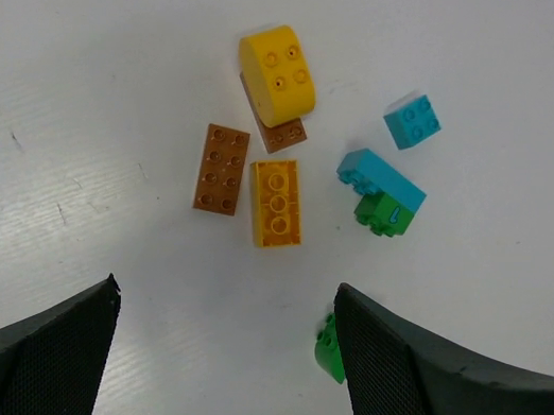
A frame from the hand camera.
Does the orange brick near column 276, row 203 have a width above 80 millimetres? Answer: no
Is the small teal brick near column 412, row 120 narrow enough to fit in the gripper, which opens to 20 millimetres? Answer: no
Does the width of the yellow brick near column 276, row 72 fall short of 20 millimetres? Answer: no
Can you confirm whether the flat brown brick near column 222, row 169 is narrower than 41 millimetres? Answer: yes
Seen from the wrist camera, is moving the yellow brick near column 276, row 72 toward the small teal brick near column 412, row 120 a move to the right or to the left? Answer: right
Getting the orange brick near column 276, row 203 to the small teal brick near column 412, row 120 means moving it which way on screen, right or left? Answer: right
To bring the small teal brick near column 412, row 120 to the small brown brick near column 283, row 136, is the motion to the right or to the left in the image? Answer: left
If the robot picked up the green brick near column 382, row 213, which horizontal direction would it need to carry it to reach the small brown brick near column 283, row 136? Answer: left
